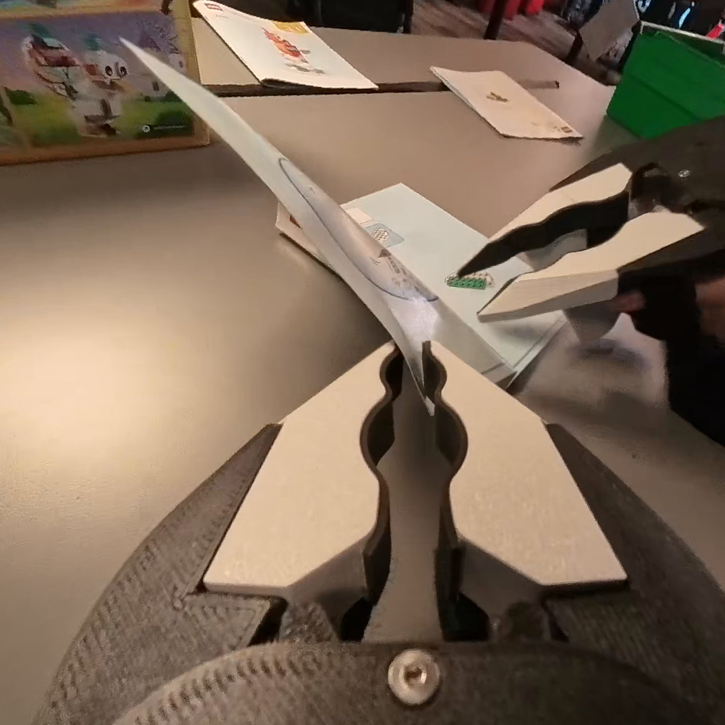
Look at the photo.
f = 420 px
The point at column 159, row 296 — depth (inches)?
The depth is 9.0 inches.
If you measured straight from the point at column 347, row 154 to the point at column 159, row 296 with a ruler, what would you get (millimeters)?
They're about 213 millimeters apart.
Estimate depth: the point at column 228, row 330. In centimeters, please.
I'd say 22.1 centimeters.
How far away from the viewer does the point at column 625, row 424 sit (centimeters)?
21.9 centimeters.
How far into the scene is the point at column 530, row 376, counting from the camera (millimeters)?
Looks like 232 millimeters.
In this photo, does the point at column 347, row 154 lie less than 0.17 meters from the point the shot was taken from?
no
